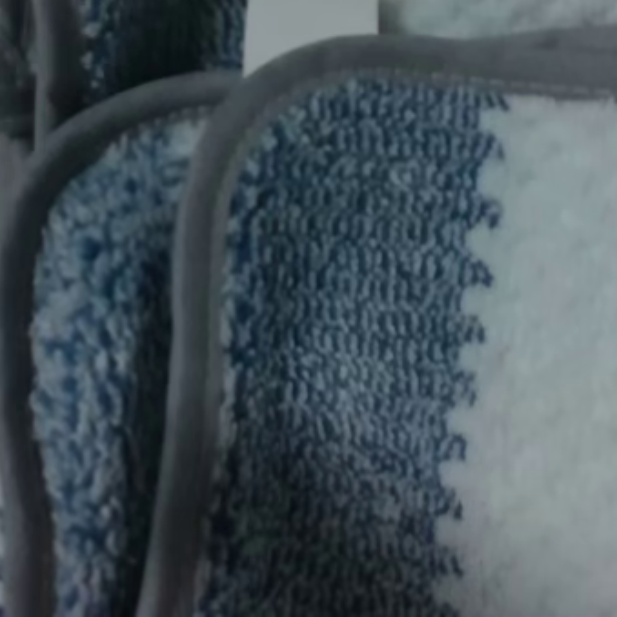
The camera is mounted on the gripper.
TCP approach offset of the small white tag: 8 cm.
